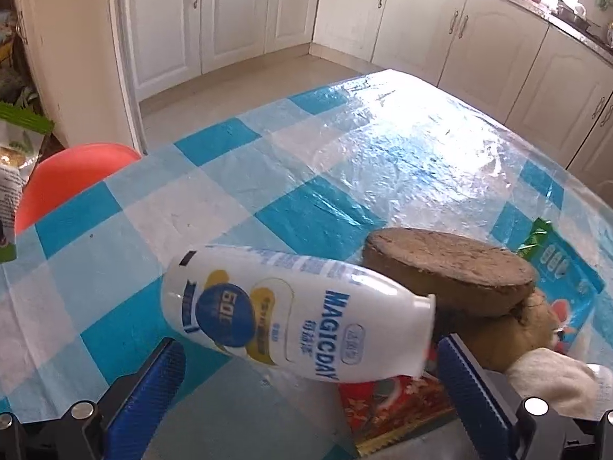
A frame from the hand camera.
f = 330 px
Tell me whether the small white bottle has to head closer to the camera or farther from the camera to reach the blue packet.
farther
In this wrist photo, which way must the blue packet be shifted sideways to sit at the horizontal centre?
left
From the camera's view, compared with the blue packet, is the small white bottle right or left?
left
Assess: is the small white bottle too wide for a finger spread of 0.07 m? Write 1 for yes and 0 for no.
0
